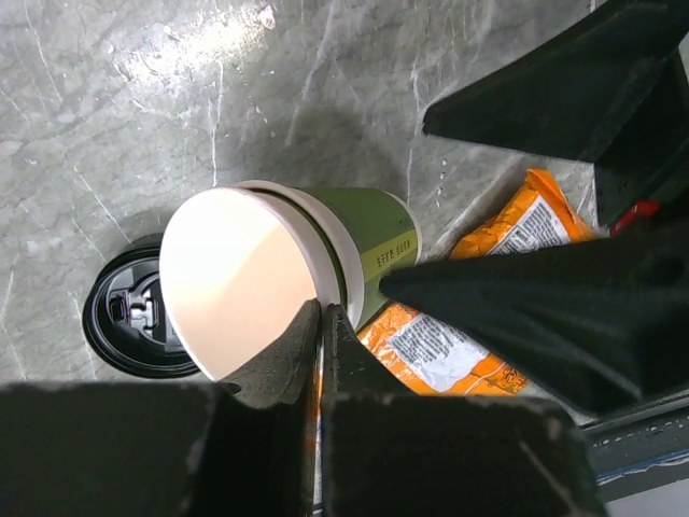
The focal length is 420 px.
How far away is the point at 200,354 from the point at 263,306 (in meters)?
0.033

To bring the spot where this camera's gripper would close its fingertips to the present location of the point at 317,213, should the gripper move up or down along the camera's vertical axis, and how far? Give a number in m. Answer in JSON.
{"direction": "up", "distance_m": 0.035}

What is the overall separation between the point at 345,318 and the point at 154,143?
0.189 meters

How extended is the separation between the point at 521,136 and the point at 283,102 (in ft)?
0.442

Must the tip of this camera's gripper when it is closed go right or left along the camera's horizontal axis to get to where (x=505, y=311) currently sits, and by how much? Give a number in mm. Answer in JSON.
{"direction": "right", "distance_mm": 53}

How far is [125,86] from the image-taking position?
232mm

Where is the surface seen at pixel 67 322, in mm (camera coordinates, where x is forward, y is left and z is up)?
(302, 199, -44)

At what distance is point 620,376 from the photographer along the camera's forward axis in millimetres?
113

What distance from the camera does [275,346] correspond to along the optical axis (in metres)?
0.100

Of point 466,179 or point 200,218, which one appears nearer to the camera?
point 200,218

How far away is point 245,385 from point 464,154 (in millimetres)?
238

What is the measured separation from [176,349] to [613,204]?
0.890 feet

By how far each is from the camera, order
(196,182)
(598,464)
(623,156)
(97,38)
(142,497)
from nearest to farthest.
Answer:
(142,497)
(623,156)
(97,38)
(196,182)
(598,464)

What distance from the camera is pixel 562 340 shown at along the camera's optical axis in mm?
120

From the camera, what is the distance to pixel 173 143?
0.250 meters

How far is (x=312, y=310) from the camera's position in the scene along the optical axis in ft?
0.431

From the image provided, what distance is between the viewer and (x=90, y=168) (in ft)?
0.826

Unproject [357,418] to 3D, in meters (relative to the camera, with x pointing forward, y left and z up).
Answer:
(0.032, -0.001, -0.012)

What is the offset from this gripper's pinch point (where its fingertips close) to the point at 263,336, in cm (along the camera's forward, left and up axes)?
(3.4, 2.9, -1.5)

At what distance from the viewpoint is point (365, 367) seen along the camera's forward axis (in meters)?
0.088

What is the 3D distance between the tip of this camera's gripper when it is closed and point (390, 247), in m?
0.063

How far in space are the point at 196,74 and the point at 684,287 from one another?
239 mm

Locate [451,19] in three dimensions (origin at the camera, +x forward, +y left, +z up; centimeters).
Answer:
(23.4, -6.1, 13.5)

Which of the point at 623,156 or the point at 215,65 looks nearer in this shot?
the point at 623,156

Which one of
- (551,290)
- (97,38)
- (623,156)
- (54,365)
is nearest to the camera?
(551,290)

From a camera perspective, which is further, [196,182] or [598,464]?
[598,464]

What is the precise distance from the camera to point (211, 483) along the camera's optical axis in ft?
0.114
